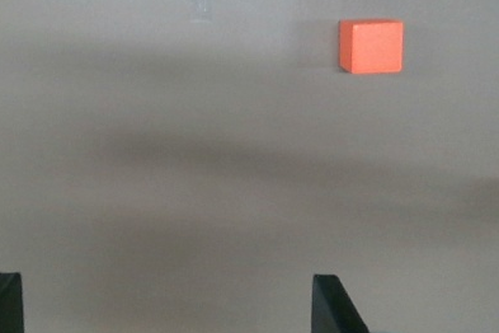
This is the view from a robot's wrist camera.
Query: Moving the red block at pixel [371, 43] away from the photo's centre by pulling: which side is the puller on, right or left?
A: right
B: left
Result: A
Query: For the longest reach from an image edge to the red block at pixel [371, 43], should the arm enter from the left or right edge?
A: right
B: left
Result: B
